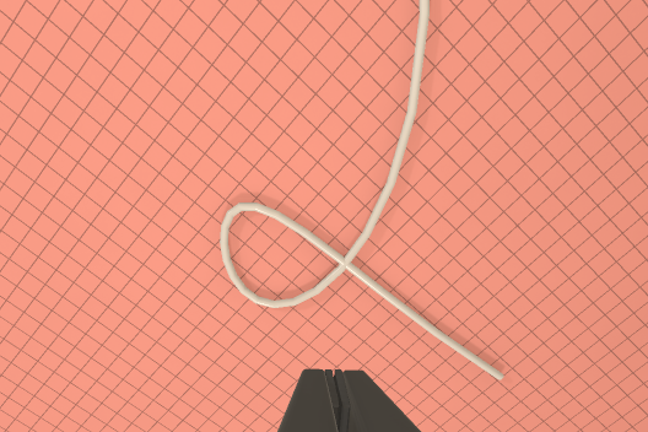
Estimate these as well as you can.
Question: Where's point (20, 53) relative to the claw, left or right?
[A] left
[B] right
Answer: [A]

Question: Where's point (284, 134) relative to the claw, left or right?
[A] left
[B] right
Answer: [A]

Question: Give the depth of point (20, 53) relative to the camera.
[A] 42.5 cm
[B] 21.2 cm
[C] 5.3 cm
[D] 10.6 cm
Answer: [B]

